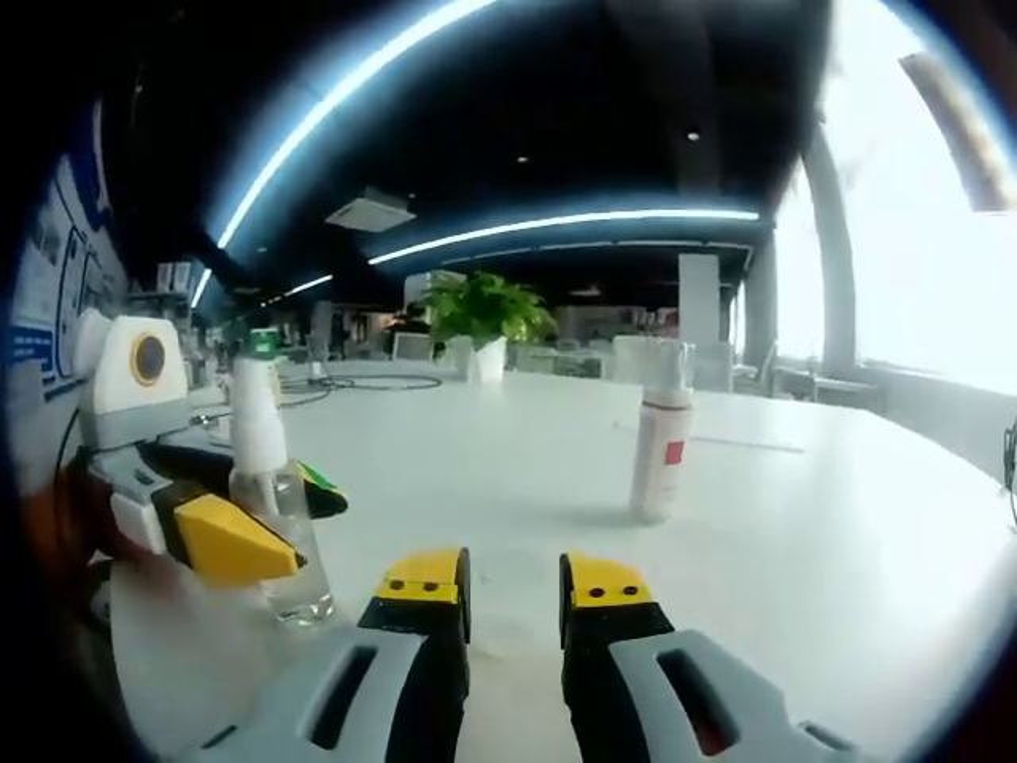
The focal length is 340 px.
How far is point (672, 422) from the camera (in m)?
0.197
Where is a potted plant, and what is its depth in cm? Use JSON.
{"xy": [482, 310], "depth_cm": 84.4}
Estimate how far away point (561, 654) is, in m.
0.104
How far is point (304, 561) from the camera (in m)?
0.085
